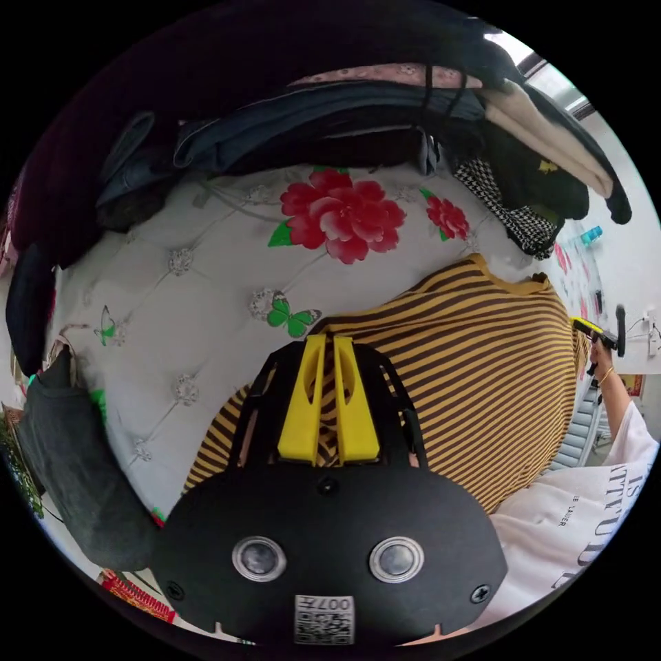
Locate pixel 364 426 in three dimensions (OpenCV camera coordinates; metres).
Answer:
(0.012, 0.035, 0.068)

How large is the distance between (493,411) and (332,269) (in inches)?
9.28

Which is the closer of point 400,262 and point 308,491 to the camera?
point 308,491

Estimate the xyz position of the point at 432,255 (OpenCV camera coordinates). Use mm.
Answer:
(108, -85, 180)

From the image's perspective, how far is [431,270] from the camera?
178 millimetres

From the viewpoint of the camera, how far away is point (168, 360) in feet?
0.448

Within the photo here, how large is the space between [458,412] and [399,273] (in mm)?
150

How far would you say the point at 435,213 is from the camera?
0.613 ft

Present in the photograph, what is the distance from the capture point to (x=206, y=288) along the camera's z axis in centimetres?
14.7

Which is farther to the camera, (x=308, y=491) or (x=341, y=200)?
(x=341, y=200)

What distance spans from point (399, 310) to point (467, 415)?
0.134 meters

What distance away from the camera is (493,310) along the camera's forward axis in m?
0.167

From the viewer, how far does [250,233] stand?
0.512ft

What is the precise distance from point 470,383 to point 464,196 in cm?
26.1

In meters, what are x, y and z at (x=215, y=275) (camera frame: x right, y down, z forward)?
(-0.103, -0.053, 0.149)

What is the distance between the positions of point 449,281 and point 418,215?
0.280 ft

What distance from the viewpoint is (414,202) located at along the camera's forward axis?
18.4 cm

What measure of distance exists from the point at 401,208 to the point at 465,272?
98 mm

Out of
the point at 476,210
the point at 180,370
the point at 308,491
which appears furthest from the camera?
the point at 476,210

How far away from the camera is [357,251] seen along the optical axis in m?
0.168

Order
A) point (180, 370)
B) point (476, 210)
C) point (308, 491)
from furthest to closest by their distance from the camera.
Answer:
point (476, 210), point (180, 370), point (308, 491)

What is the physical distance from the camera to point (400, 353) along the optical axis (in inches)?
6.25
